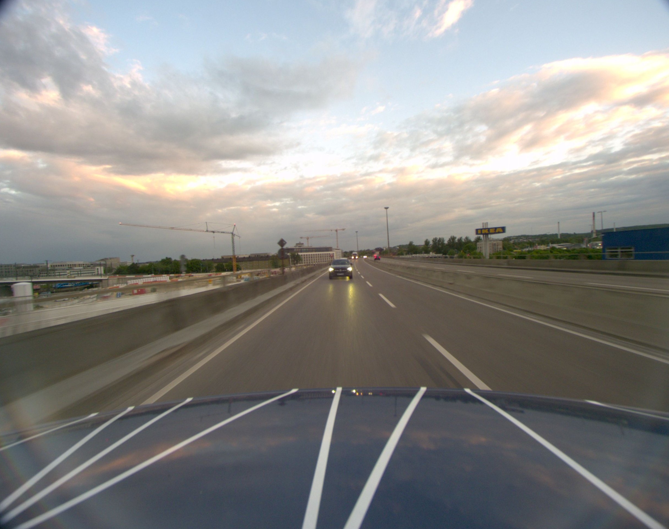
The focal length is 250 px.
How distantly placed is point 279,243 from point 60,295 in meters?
14.4

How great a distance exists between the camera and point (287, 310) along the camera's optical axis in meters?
8.34

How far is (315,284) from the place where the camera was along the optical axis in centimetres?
1675

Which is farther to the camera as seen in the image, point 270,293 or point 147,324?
point 270,293

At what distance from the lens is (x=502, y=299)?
325 inches

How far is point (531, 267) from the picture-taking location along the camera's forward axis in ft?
64.1

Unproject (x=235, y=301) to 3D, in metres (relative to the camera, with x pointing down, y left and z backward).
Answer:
(1.15, 3.08, -7.84)

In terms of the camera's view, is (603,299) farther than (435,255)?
No

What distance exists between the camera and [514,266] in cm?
2157

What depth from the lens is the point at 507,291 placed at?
831 centimetres

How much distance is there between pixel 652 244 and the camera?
4061cm

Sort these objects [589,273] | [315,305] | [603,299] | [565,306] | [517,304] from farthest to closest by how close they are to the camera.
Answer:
1. [589,273]
2. [315,305]
3. [517,304]
4. [565,306]
5. [603,299]

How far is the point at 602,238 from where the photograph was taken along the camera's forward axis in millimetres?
48001

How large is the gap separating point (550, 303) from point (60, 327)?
51.6 ft

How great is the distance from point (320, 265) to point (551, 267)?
24093mm

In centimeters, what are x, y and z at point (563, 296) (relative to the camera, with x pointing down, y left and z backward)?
(81, -582, -620)

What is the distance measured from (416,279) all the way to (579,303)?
36.8 ft

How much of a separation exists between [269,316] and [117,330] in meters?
3.99

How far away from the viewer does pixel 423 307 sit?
316 inches

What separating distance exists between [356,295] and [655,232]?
2372 inches

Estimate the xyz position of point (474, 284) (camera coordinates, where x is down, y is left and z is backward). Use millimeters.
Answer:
(819, -5960, -10407)

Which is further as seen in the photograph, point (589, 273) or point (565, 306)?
point (589, 273)

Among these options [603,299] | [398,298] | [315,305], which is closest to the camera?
[603,299]
